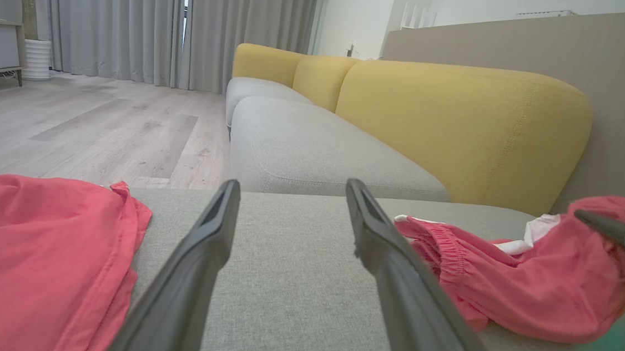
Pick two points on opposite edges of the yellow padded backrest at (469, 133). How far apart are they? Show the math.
Actual size ≈ 109.2 cm
Edge pixels: (336, 111), (581, 152)
Size in pixels = √((581 - 336)² + (152 - 111)²) = 248 px
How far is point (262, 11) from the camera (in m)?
3.208
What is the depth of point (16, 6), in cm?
223.3
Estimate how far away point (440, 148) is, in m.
0.845
